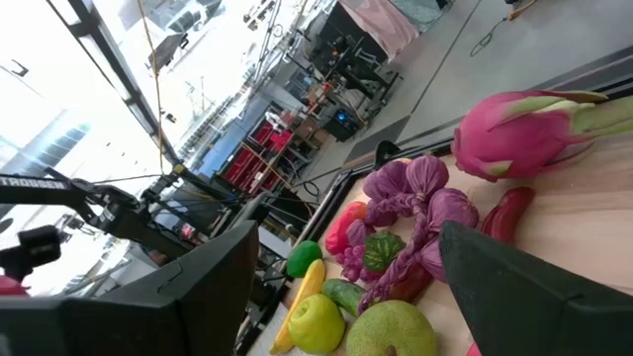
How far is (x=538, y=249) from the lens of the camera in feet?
0.860

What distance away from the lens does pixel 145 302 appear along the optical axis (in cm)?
5.6

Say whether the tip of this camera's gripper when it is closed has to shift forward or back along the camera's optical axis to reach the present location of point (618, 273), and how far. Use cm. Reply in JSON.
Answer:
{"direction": "forward", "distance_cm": 9.5}

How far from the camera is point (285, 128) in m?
4.224

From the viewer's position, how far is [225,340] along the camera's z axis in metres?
0.081

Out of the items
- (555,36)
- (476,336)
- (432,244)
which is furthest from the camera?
(555,36)

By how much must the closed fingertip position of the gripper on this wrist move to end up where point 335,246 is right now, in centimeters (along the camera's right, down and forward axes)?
(1.8, 10.1, 45.0)

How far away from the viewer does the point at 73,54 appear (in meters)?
2.727

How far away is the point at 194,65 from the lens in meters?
3.839

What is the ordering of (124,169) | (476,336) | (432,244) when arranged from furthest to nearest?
(124,169)
(432,244)
(476,336)

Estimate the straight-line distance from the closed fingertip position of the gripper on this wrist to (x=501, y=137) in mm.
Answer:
225

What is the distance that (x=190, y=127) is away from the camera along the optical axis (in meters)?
4.095

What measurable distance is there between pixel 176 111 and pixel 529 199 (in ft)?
13.482

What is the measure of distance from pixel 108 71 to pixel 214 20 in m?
2.080

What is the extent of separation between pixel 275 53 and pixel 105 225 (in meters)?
3.950

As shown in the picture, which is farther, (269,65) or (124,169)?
(269,65)

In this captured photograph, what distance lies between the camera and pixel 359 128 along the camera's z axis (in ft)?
12.028

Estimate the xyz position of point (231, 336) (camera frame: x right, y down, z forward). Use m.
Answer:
(-0.023, 0.042, 0.085)

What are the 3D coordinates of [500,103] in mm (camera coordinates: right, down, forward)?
(156, -63, 275)

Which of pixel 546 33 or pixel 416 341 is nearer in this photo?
pixel 416 341

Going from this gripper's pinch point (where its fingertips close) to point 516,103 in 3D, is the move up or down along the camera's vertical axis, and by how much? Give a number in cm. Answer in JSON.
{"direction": "up", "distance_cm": 8.0}

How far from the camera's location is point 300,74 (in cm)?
426.7

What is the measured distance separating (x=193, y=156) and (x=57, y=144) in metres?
1.447

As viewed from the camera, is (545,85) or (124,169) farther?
(124,169)

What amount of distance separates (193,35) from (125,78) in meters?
1.770

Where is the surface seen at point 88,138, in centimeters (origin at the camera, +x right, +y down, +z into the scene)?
(-224.9, -37.5, 312.1)

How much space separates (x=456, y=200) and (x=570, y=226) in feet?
0.283
